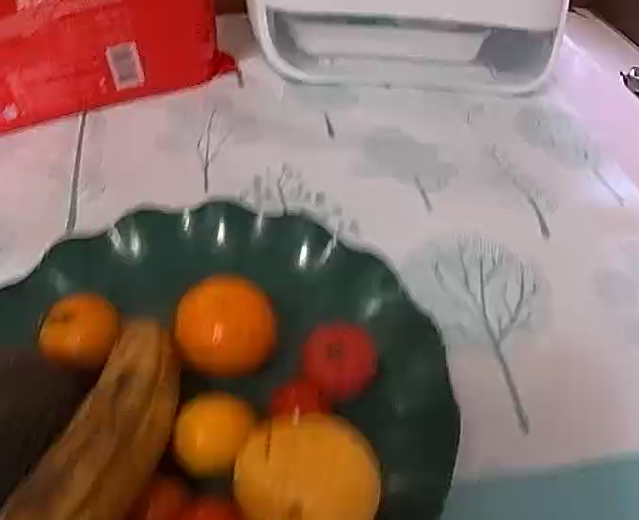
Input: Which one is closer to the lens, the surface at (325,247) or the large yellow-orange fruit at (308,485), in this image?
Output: The closer one is the large yellow-orange fruit at (308,485).
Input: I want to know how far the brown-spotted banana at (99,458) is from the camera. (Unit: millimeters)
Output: That's 172 mm.
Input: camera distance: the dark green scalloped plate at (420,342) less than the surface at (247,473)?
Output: Nope.
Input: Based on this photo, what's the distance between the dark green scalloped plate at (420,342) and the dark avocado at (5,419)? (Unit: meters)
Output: Just about 0.181 m.
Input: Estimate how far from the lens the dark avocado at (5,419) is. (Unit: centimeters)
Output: The dark avocado at (5,419) sits about 18.9 cm away.
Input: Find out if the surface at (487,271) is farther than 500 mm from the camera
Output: Nope.
